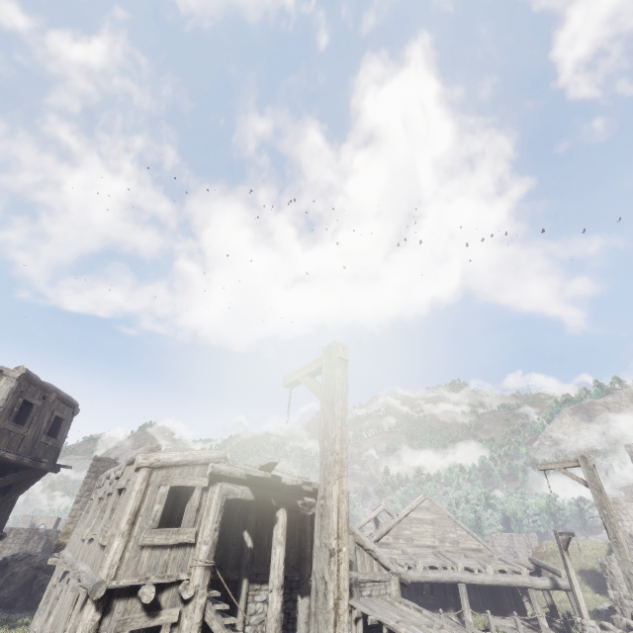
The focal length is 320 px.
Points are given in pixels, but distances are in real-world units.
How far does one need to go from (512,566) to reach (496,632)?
16.6ft

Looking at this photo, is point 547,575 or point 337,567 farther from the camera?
point 547,575

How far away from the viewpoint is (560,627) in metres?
17.1

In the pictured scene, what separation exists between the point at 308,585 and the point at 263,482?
500 centimetres

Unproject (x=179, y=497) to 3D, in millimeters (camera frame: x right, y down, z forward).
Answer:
(-5292, 7011, 12227)

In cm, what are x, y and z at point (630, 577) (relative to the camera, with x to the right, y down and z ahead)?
(798, 662, 804)

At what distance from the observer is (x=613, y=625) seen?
57.6ft

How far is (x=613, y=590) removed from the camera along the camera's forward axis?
1803 centimetres

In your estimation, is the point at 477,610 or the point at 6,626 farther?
the point at 477,610

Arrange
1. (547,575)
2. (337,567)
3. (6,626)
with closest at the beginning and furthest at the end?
(337,567), (6,626), (547,575)

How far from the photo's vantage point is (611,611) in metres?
20.2

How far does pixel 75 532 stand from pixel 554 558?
119 feet

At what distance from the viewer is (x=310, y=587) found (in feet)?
37.8

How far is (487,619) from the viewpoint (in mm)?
17016

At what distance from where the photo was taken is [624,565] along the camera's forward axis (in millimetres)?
8195

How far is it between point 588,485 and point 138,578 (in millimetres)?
12362

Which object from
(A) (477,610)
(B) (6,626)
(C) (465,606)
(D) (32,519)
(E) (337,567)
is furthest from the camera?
(D) (32,519)

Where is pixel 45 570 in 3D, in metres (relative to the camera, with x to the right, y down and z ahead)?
(-15.21, 14.27, 17.80)

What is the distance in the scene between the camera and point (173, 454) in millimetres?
9008

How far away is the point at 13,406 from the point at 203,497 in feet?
31.4

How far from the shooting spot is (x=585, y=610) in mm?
15328

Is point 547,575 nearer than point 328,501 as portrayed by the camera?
No

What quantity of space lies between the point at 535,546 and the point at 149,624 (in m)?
36.2
